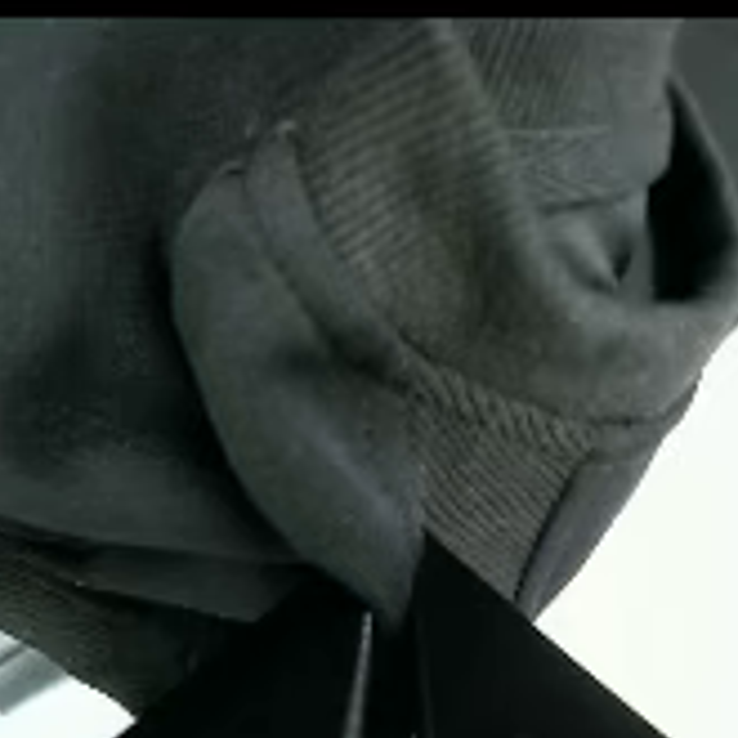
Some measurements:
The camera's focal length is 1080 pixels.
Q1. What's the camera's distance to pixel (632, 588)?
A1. Approx. 28.2cm

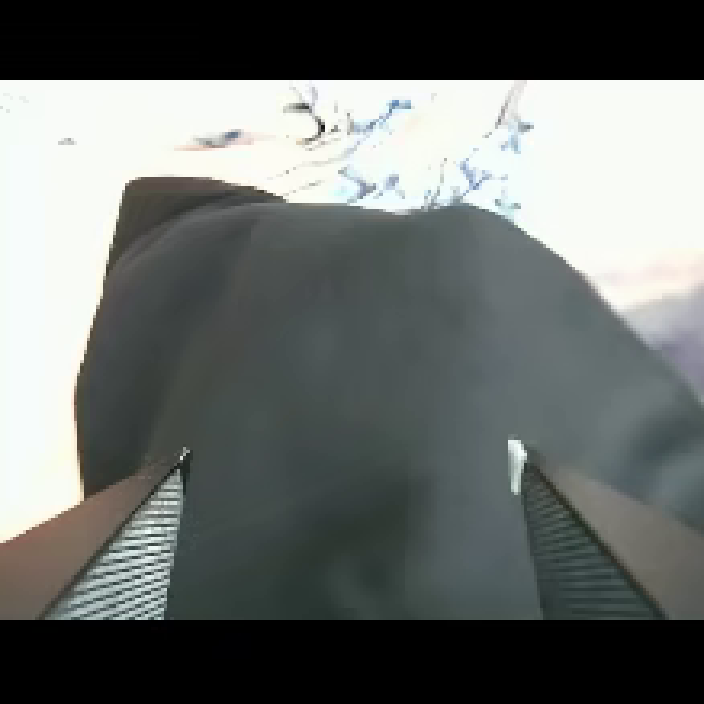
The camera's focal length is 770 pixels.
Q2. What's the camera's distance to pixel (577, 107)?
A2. Approx. 34.4cm

